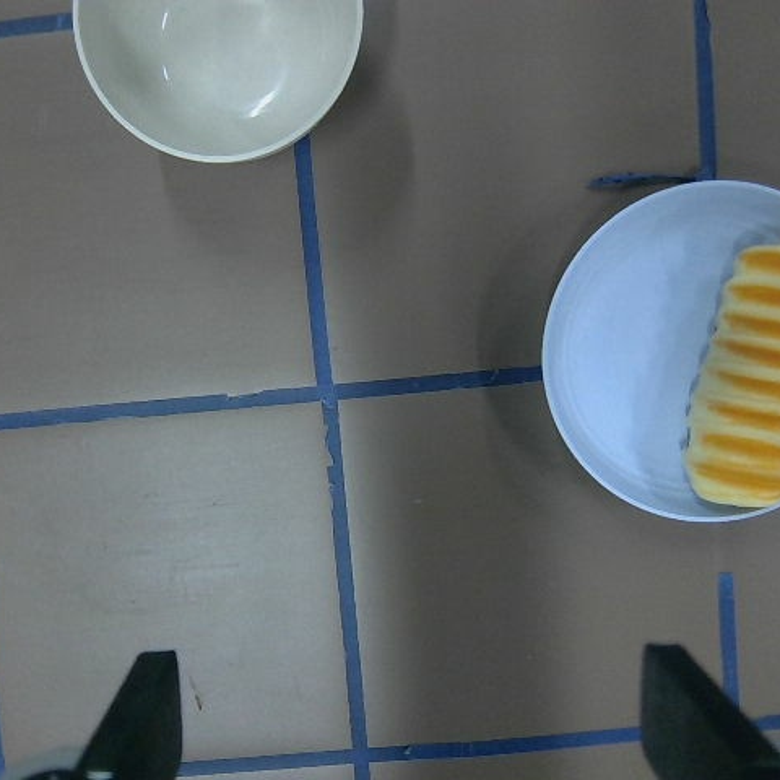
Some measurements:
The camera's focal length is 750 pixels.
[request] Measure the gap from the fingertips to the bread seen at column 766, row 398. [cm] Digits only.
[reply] 36.1
